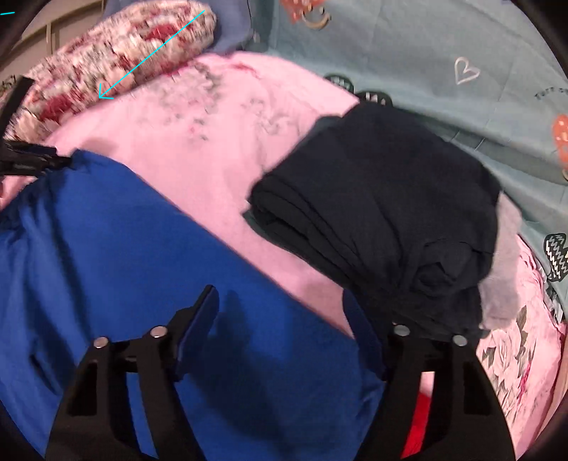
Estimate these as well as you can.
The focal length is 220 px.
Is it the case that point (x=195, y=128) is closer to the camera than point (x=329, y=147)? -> No
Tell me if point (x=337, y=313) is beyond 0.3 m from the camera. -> No
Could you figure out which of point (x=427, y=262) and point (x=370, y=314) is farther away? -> Point (x=427, y=262)
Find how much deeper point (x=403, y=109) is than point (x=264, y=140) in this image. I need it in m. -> 0.041 m
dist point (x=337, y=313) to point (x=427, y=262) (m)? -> 0.072 m
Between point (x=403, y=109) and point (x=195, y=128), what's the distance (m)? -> 0.321 m
